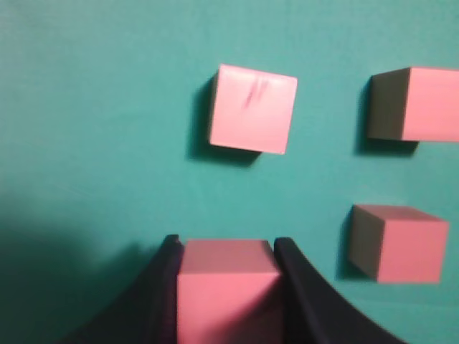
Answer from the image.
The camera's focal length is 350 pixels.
Wiping the photo from its right edge toward its left edge, which gets reached sooner, the small square cube at column 397, row 241 or the block at column 254, row 100?
A: the block
B: the small square cube
B
If this photo were mirrored by mistake, on which side of the small square cube at column 397, row 241 would the block at column 254, row 100 appear, left or right?
A: left
B: right
B
